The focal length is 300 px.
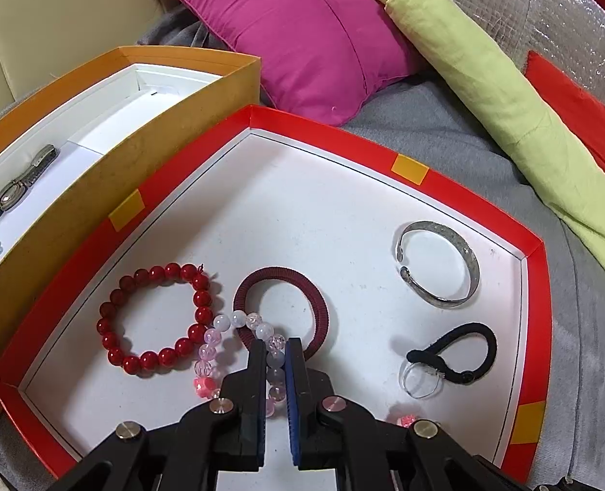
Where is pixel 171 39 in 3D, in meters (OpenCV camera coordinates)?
(-0.162, -0.281, 0.300)

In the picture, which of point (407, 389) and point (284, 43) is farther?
point (284, 43)

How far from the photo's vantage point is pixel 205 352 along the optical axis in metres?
0.126

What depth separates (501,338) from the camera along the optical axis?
0.159 m

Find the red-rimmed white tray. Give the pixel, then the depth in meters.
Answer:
(366,147), 0.211 meters

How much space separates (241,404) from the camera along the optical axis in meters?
0.078

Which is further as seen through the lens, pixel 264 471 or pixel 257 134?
pixel 257 134

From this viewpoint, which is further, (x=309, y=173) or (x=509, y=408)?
(x=309, y=173)

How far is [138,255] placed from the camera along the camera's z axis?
156 mm

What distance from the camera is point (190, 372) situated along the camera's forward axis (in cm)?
12.3

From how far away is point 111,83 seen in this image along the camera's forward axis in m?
0.224

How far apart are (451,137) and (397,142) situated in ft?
0.380

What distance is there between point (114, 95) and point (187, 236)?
20.7cm

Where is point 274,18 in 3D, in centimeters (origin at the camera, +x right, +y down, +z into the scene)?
(-2.0, -22.9, 23.4)

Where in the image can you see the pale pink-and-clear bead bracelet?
(222, 326)

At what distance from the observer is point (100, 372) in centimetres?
11.3

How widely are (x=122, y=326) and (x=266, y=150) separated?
16.6 cm

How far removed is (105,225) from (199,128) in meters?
0.093

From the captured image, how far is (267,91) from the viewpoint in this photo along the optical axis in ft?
0.845
